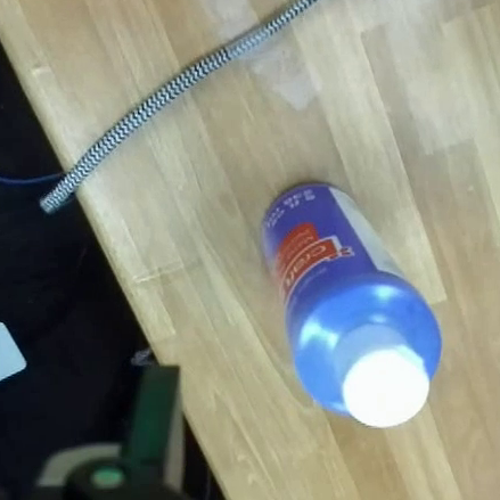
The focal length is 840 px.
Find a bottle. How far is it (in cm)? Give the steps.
Position in the image: (362, 325)
Edges: (286, 321), (414, 287)
Size in pixels = √((414 − 286)² + (321 − 287)²) = 132 px
True size ≈ 4.4 cm
Depth = focal length × true size ÷ size in pixels = 840 × 4.4 ÷ 132 = 28.0 cm
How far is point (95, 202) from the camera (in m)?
0.395
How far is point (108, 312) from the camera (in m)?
1.196
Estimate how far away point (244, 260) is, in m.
0.409
